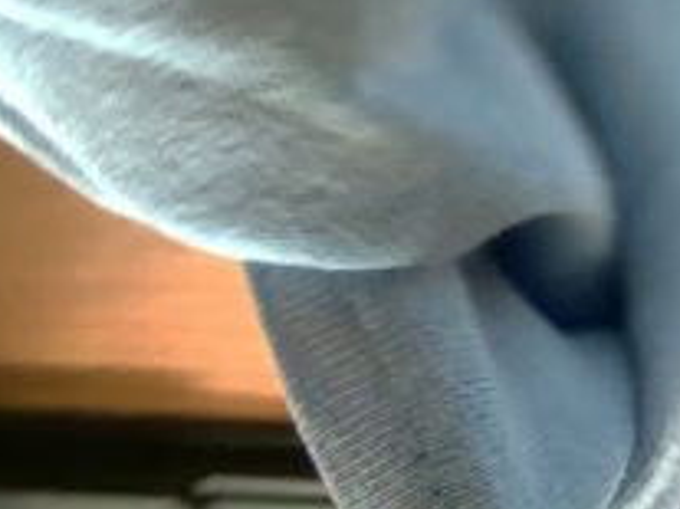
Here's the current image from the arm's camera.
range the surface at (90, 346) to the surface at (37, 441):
5.3 cm.
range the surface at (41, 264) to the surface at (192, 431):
7.2 cm.
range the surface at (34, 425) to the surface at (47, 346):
4.1 cm.
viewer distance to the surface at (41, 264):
26.1 cm.
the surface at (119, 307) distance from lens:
27.0 cm.
